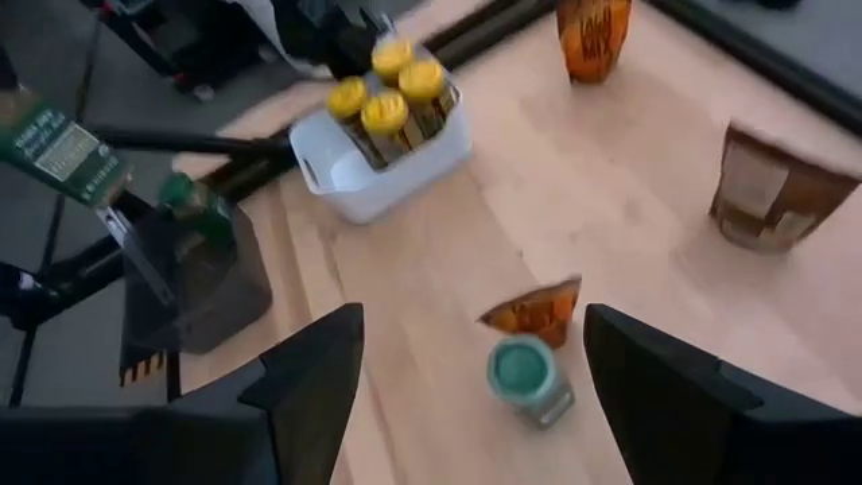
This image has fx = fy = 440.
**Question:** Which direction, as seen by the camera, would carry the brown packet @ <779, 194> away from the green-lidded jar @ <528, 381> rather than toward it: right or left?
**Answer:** right

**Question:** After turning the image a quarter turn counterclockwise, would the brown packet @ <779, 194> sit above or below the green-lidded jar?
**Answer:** above

